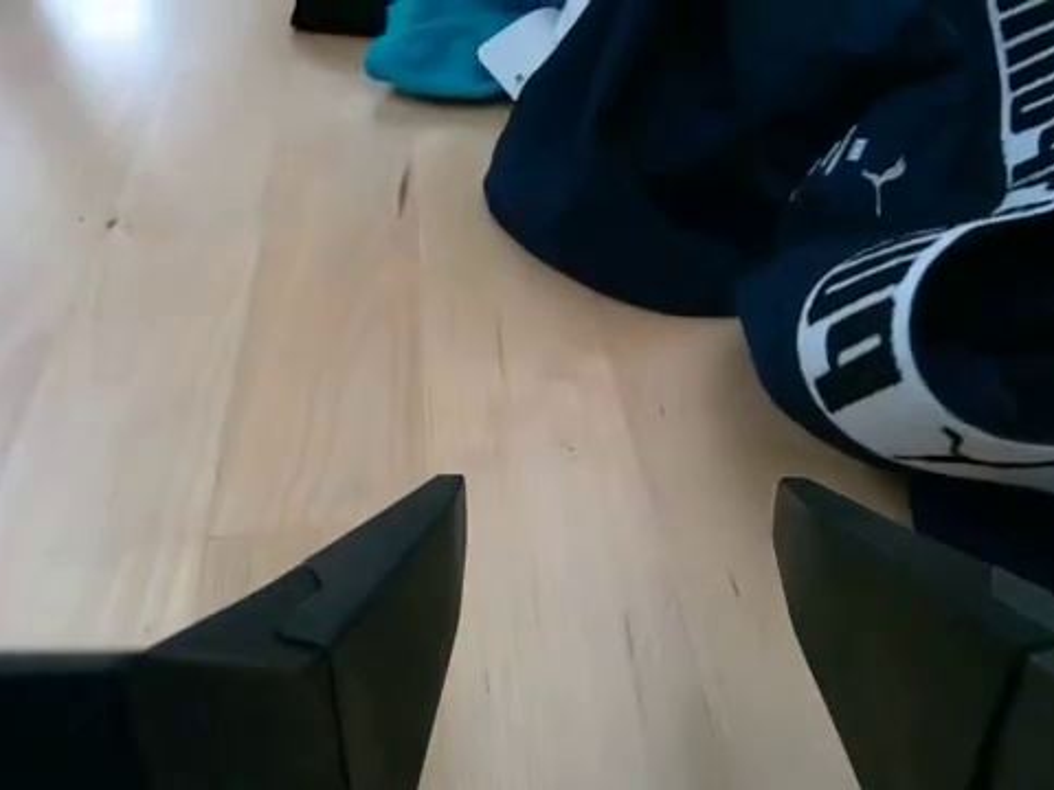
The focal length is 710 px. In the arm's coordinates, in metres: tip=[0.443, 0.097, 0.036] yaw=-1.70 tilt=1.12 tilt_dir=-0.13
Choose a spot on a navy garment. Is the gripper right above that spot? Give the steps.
Navy garment: pixel (1000, 286)
Going straight down, the gripper lands at: (609, 647)
Offset right in the image ≈ 0.083 m
Offset up in the image ≈ 0.057 m
Image right, in the arm's axes = (cos(yaw), sin(yaw)) = (cos(-1.70), sin(-1.70)) = (-0.129, -0.992)
Image up, in the arm's axes = (-sin(yaw), cos(yaw)) = (0.992, -0.129)
Move = offset right × image right + offset up × image up = 0.083 × (-0.129, -0.992) + 0.057 × (0.992, -0.129) = (0.046, -0.090) m
Target = tip + move = (0.443, 0.097) + (0.046, -0.090) = (0.489, 0.007) m
Distance to move = √(0.046² + (-0.090)²) = 0.101 m
Lined up (within 0.02 m)? 0.101 ≥ 0.02, so no
